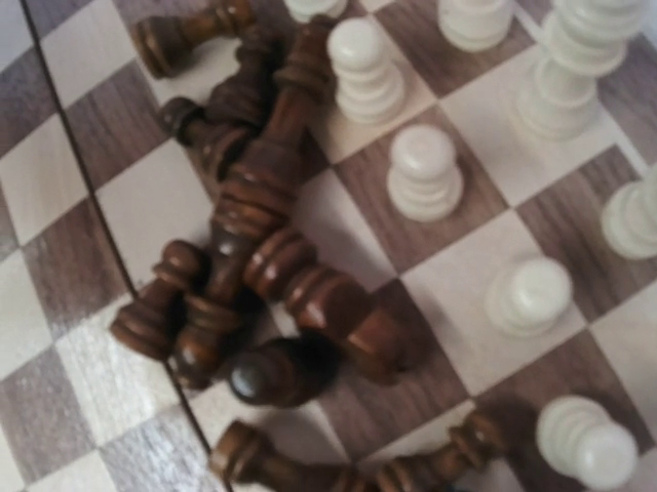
How far from the camera would you say the point at (540, 303) is (centimetres)?
8.3 centimeters
Find the distance between the point at (423, 421) and the camera. (in centimetres)
10.9 centimeters
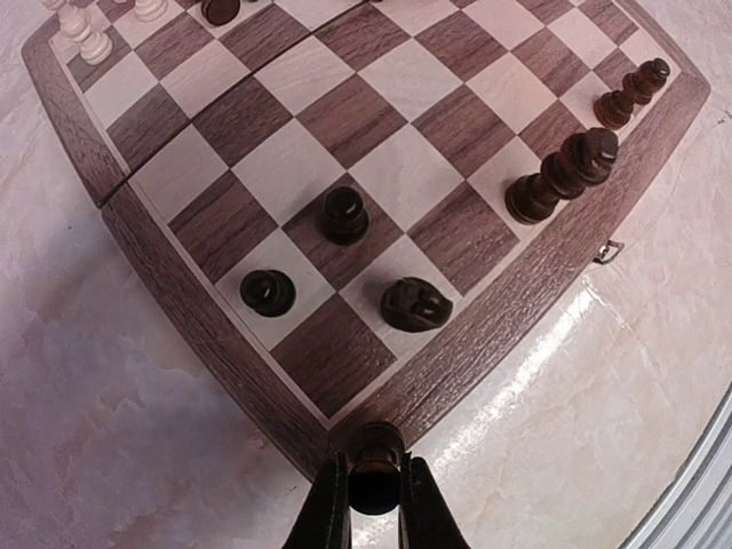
How far from the camera would you say the point at (243, 257) is (centimetres)?
13.4 centimeters
Find the distance between the point at (466, 187) and the camera. (in centimetres)
14.1 centimeters
